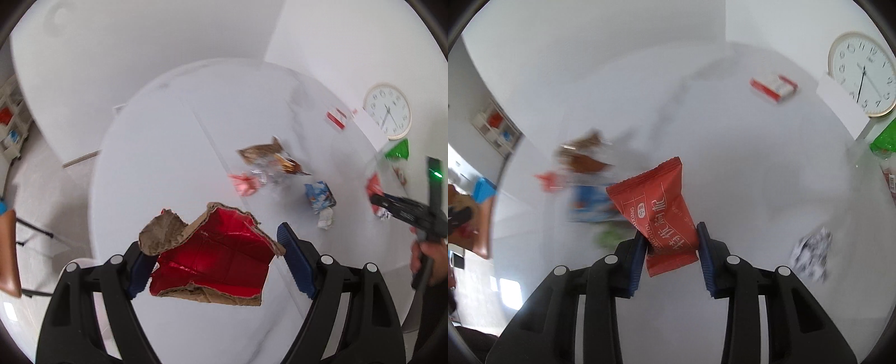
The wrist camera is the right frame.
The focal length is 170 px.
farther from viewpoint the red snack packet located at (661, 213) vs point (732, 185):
point (732, 185)
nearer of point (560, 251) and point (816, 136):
point (560, 251)
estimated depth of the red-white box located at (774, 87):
30 cm
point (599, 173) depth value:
26 cm
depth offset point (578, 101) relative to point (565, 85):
-26 cm
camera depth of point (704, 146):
26 cm
